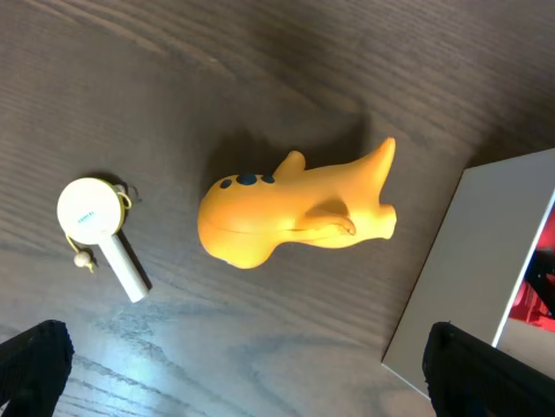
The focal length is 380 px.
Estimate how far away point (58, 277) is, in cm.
29.0
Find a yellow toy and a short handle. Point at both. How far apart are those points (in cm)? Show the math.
Yellow toy: at (315, 207), depth ≈ 24.8 cm
Short handle: at (127, 273), depth ≈ 28.6 cm
Gap across the image ≈ 14.4 cm
Depth gap = 28.6 − 24.8 = 3.8 cm
Distance = √(gap across the image² + depth gap²) = √(14.4² + 3.8²) = 14.9 cm
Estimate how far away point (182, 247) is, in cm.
30.2
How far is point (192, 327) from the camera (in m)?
0.299
